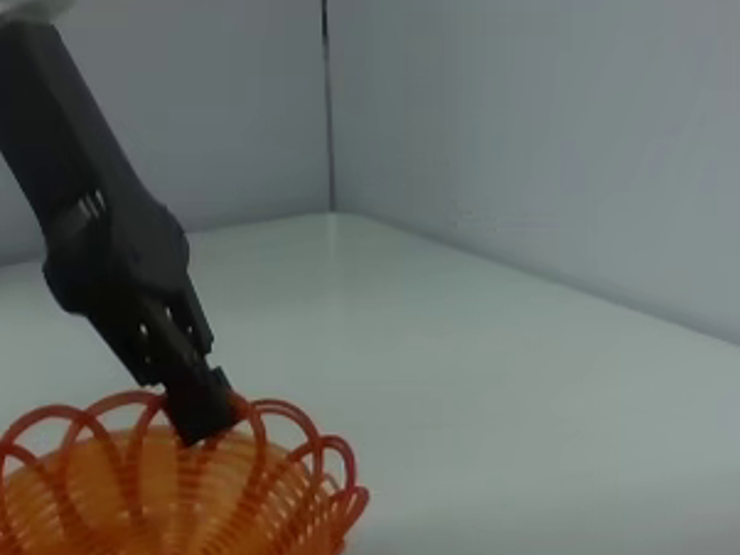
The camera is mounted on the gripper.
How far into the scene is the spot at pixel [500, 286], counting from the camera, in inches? Roughly 32.9 in
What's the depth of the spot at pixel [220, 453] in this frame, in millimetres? Roughly 493 mm
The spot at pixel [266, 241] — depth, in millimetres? Roughly 962 mm
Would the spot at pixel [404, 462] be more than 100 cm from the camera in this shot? No
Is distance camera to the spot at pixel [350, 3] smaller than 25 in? No
